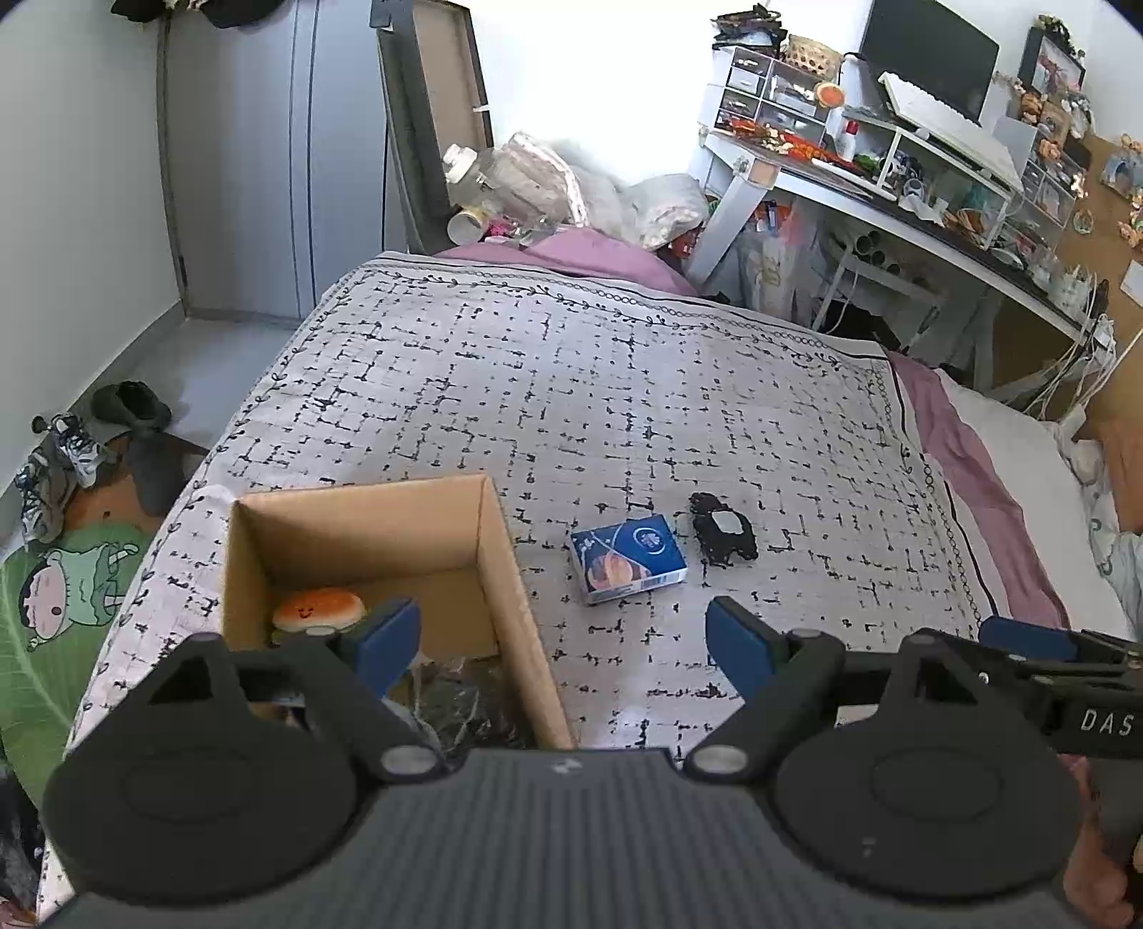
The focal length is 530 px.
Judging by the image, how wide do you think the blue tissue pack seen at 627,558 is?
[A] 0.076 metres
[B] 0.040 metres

[A]

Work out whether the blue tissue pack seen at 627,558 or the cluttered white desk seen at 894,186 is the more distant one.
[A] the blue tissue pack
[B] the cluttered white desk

[B]

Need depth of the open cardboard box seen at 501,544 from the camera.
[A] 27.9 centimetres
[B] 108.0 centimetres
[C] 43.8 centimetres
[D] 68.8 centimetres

[A]

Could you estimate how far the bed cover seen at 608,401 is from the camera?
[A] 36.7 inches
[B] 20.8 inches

[B]

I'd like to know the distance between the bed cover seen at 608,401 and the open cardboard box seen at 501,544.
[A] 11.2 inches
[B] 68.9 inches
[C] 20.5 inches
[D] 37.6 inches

[A]

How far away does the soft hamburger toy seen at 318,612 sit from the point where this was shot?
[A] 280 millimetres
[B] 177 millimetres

[A]

